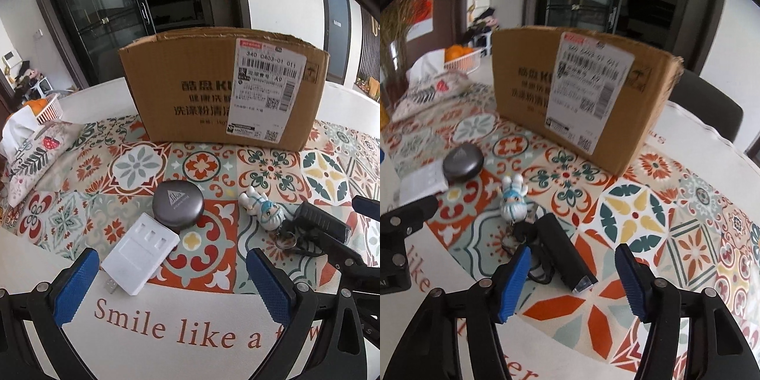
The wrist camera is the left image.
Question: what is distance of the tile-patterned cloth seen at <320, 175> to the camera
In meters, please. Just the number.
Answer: 0.205

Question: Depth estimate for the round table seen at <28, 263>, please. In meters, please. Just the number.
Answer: 0.178

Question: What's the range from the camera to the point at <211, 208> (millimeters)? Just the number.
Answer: 200

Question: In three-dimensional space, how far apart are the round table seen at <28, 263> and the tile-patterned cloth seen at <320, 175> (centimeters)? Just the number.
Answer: 45.9

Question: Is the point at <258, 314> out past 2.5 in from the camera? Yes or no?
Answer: Yes

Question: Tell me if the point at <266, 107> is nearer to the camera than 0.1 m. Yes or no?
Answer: No

